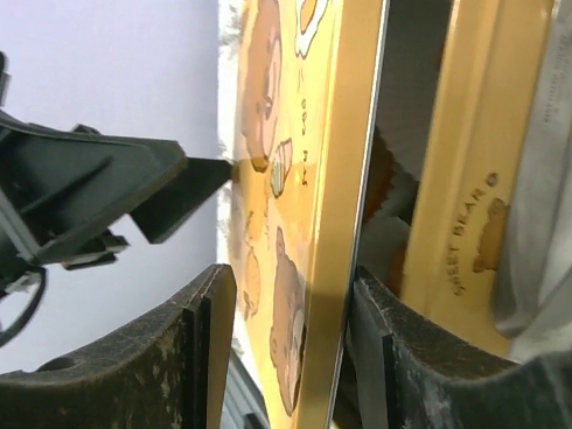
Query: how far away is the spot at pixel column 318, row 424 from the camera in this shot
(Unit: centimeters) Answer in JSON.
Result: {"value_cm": 13.5}
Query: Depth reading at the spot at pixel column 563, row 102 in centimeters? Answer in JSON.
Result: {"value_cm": 13.5}
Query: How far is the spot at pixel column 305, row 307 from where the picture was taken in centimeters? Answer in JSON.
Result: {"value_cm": 12.8}
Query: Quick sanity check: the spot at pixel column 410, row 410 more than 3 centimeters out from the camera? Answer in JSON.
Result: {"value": true}
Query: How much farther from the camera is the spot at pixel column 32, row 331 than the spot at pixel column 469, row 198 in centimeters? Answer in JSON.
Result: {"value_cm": 42.8}
